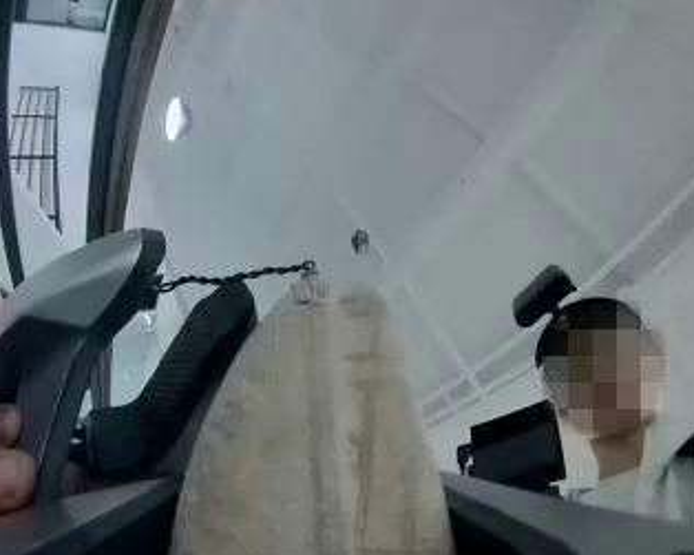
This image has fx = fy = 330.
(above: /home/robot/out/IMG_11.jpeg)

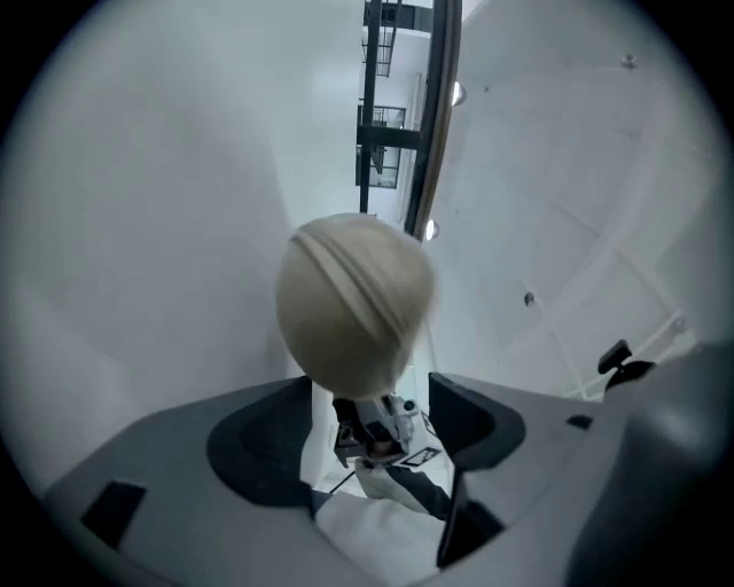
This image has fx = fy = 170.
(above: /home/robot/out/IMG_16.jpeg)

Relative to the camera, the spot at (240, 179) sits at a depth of 8.5 cm.
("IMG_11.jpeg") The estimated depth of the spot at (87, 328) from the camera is 8.2 cm.
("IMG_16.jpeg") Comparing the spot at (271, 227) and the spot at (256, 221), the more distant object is the spot at (271, 227).
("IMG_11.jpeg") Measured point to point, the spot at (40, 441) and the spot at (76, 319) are 4.0 cm apart.
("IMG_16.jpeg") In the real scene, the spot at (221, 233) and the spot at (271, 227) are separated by 5.7 cm, point to point.
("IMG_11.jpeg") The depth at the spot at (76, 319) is 8.2 cm.
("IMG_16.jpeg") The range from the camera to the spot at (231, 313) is 8.6 cm.
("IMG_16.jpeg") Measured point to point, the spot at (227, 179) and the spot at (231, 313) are 8.1 cm apart.
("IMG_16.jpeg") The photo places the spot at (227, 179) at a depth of 7.5 cm.
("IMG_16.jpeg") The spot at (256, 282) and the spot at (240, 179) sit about 7.3 cm from each other.
